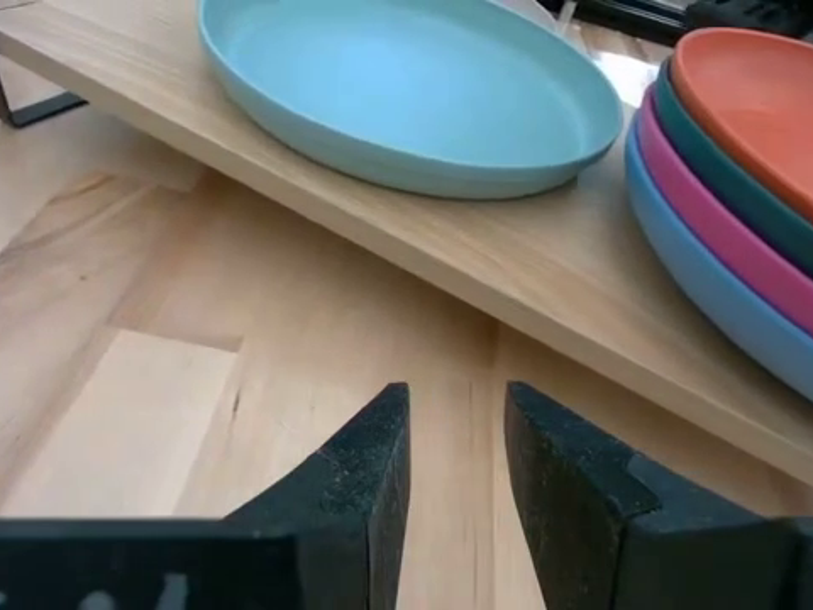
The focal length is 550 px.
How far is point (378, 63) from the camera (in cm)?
26.4
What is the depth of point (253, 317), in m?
0.209
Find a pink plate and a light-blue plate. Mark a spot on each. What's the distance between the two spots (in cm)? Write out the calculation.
Pink plate: at (790, 290), depth ~ 13.8 cm
Light-blue plate: at (427, 94), depth ~ 25.6 cm
Difference across the image ~ 13.0 cm
Depth difference = 25.6 - 13.8 = 11.8 cm
Distance = sqrt(difference across the image**2 + depth difference**2) = sqrt(13.0**2 + 11.8**2) = 17.6 cm
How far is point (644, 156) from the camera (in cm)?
17.8
